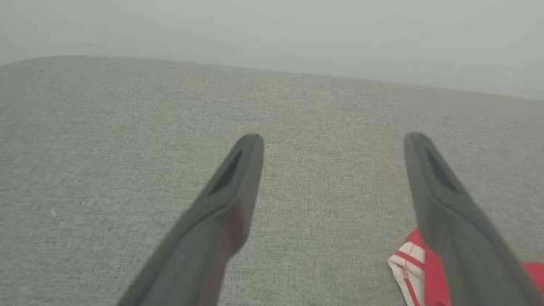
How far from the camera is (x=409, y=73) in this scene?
0.619 metres

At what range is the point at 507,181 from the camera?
0.977 ft

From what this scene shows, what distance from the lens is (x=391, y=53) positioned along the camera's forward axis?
59.9 cm

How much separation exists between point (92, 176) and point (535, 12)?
673 mm

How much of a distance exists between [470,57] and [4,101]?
653mm

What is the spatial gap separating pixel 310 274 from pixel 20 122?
295 mm

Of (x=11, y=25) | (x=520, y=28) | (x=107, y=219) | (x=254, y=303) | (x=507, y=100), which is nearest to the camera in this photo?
(x=254, y=303)

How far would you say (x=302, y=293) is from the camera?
0.738 feet

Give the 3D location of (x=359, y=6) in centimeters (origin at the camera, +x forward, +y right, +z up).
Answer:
(55.5, 13.9, 24.0)

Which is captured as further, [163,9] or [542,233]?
[163,9]

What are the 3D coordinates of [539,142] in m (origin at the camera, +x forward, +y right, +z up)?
(0.351, 0.295, 0.009)

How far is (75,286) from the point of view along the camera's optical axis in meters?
0.233

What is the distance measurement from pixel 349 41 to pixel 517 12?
29.6 cm

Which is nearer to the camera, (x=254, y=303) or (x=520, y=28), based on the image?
(x=254, y=303)

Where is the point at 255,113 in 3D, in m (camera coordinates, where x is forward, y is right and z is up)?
(0.377, -0.017, 0.041)

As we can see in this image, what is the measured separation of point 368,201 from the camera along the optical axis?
279 mm

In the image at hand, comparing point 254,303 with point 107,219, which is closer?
point 254,303

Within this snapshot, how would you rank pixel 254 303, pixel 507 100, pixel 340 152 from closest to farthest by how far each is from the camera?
pixel 254 303 → pixel 340 152 → pixel 507 100

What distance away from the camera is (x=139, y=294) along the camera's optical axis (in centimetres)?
7.0

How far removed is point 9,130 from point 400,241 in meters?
0.338

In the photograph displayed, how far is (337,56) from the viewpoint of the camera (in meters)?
0.614

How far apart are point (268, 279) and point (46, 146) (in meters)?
0.221

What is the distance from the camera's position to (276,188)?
290mm
